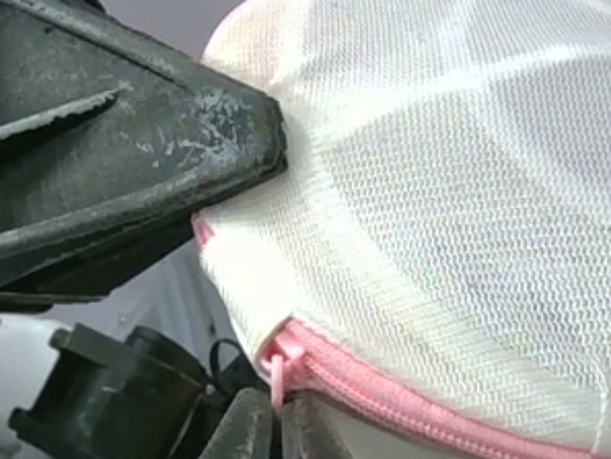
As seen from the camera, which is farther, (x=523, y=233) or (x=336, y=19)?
(x=336, y=19)

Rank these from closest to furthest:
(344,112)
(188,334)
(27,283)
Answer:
1. (344,112)
2. (27,283)
3. (188,334)

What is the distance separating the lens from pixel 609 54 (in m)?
0.17

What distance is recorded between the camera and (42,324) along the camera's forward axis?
0.47 metres

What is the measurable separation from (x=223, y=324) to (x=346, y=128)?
1.701 feet

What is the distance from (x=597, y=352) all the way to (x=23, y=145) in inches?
4.41

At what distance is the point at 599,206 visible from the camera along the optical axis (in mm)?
149

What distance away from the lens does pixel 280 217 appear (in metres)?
0.15

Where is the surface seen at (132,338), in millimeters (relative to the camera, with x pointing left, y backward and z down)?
(91, -465, 58)

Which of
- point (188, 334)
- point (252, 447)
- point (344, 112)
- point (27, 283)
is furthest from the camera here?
point (188, 334)

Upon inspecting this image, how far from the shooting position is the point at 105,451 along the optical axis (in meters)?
0.43

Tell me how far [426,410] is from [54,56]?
98 mm

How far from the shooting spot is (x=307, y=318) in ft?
0.48

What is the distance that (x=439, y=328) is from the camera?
0.14 metres

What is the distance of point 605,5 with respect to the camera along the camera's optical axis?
180 mm

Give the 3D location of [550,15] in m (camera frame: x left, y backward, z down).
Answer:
(-0.046, -0.175, -0.040)

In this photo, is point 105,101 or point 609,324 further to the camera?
point 105,101

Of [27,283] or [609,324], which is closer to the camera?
[609,324]

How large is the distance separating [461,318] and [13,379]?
364mm

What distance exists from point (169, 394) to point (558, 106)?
329mm

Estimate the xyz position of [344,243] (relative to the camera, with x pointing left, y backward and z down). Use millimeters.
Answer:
(-6, -149, 3)

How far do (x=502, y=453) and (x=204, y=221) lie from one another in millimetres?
65

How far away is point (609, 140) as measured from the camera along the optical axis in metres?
0.16
